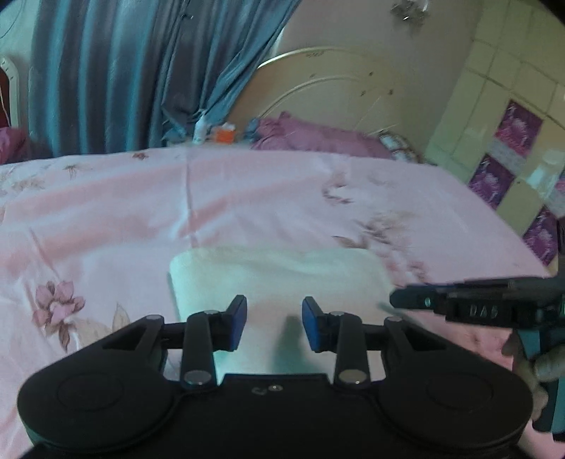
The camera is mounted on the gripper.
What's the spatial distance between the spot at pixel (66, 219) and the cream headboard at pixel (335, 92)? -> 5.7 ft.
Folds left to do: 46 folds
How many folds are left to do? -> 46 folds
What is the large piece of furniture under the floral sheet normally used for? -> Sleeping or resting on
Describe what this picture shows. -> A black gripper is over a pale cloth lying on a bed with a pink floral sheet, with curtains and a headboard behind.
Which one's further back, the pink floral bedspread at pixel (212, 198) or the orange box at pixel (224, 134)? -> The orange box.
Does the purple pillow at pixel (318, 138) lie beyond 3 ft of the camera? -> Yes.
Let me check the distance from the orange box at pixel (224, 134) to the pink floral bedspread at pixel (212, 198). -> 3.7 ft.
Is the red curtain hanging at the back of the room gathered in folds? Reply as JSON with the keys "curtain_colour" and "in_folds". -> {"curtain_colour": "blue-grey, not red", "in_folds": true}
